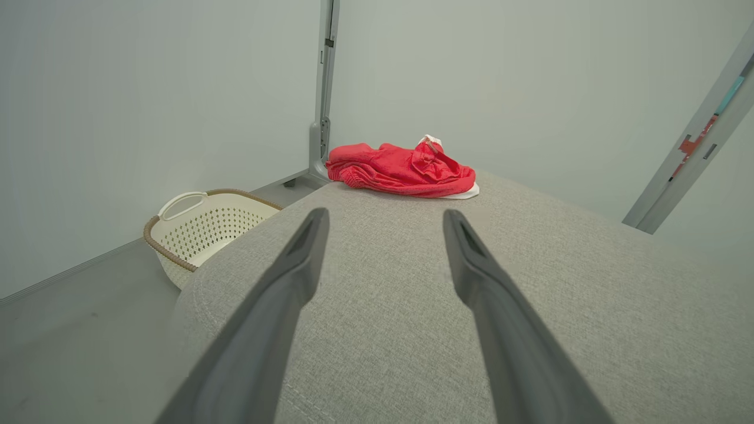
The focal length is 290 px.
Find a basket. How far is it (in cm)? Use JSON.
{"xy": [199, 226], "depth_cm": 71.0}
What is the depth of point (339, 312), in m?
0.25
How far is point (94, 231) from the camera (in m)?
0.54
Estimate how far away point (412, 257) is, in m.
0.30
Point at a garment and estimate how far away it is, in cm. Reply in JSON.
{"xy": [403, 169], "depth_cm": 40.8}
